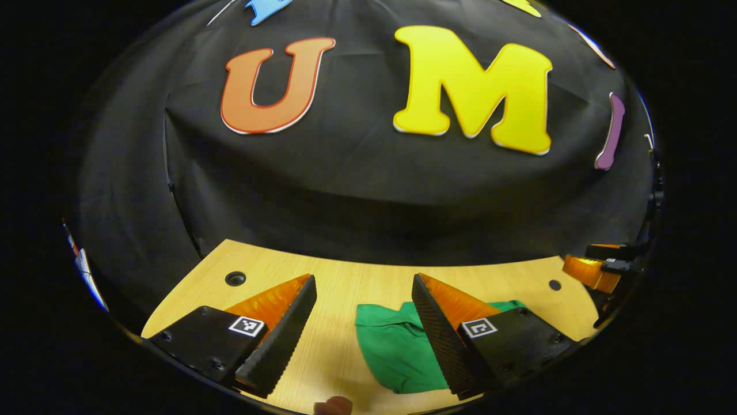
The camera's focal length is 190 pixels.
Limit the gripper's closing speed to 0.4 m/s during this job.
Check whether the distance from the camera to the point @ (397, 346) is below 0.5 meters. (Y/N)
Y.

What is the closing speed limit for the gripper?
0.4 m/s

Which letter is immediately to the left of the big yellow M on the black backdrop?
An orange letter U is immediately to the left of the yellow M.

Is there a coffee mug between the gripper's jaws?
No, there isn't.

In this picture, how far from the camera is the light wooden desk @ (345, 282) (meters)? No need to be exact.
0.36 meters.

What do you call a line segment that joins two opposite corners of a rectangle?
It is called a diagonal.

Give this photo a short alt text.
Gripper over a wooden table with green cloth

